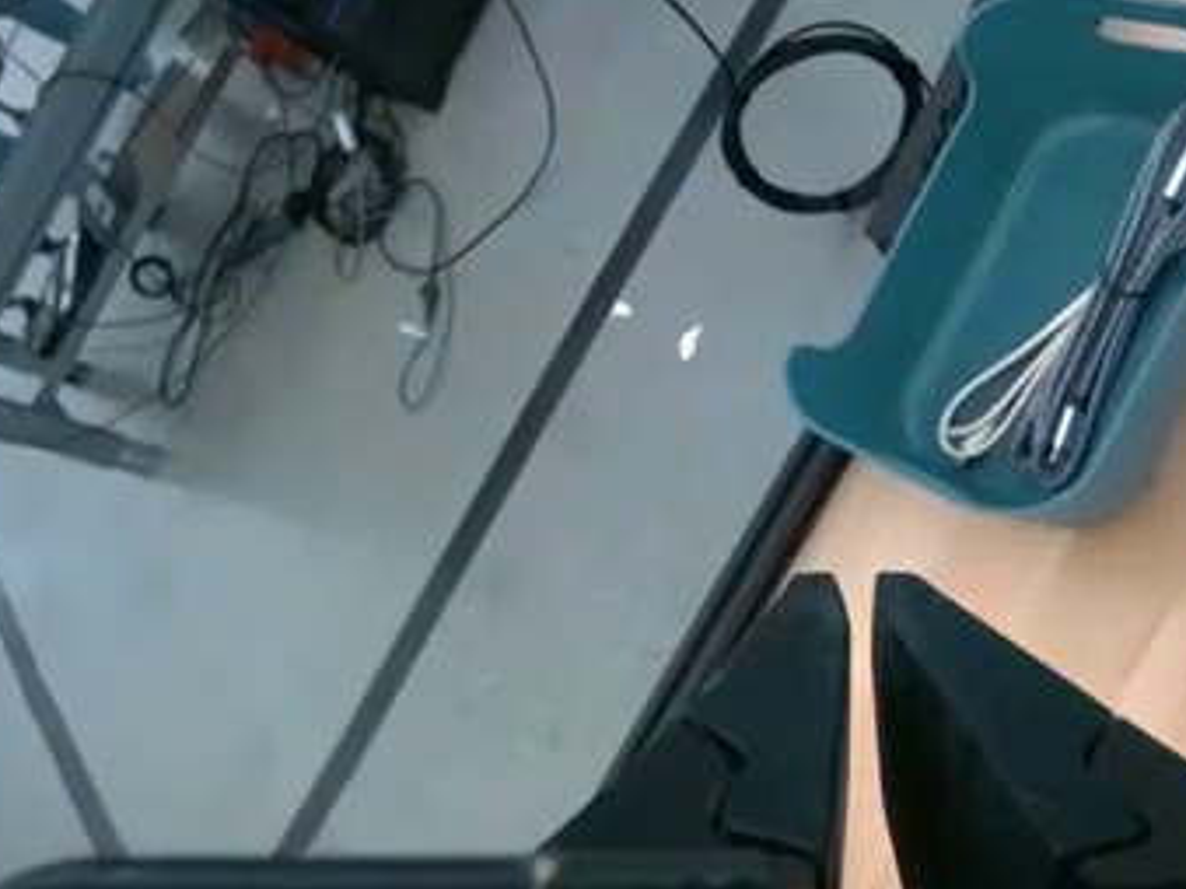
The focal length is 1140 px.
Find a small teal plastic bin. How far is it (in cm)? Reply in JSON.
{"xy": [1075, 75], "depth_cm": 48.8}
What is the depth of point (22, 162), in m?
2.21
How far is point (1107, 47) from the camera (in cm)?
46.5
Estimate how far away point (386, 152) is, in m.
2.44
